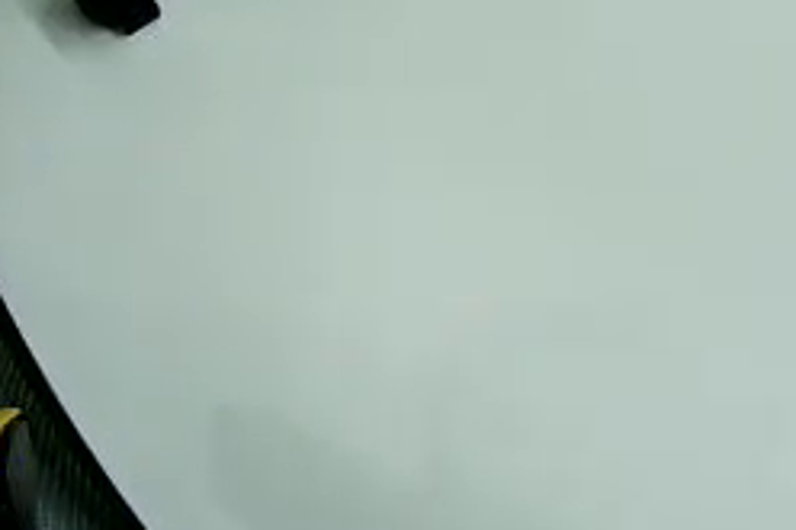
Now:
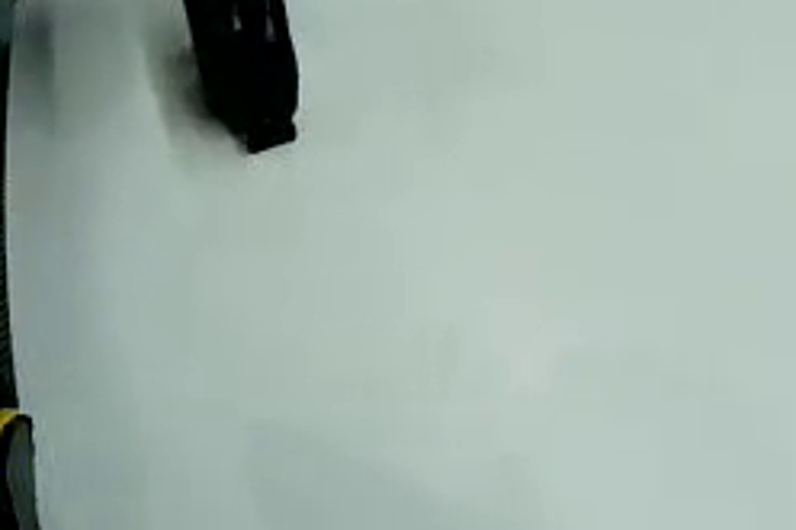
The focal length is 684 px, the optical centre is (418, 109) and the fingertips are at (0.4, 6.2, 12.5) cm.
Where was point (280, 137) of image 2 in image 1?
[147, 17]
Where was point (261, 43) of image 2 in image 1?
out of view
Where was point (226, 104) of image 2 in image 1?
[97, 7]
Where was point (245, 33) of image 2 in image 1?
out of view
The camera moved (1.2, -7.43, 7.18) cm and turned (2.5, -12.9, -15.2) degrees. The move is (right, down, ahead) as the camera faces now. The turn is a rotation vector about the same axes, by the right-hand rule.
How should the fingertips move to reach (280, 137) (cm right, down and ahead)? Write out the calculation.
Match in image 1: (147, 17)
Lens distortion: too large to triangulate
Depth ~ 31.1 cm
Right of the camera = (x - centre x) * depth / focal length = (280 - 418) * 31.1 / 684 = -6.3 cm
Down from the camera = (y - centre y) * depth / focal length = (137 - 109) * 31.1 / 684 = 1.3 cm
Offset = (right, down, depth) - fingertips = (-6.3, 1.3, 31.1) - (0.4, 6.2, 12.5) = (-6.7, -4.9, 18.6) cm
Is that point where the fingertips would close? no
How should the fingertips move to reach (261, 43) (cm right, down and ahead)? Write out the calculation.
Match in image 1: out of view, so can't triangulate
Depth ~ 29.8 cm
Right of the camera ~ -7.0 cm
Down from the camera ~ -2.9 cm
Offset = (right, down, depth) - fingertips = (-7.0, -2.9, 29.8) - (0.4, 6.2, 12.5) = (-7.4, -9.1, 17.3) cm
Is that point where the fingertips would close? no
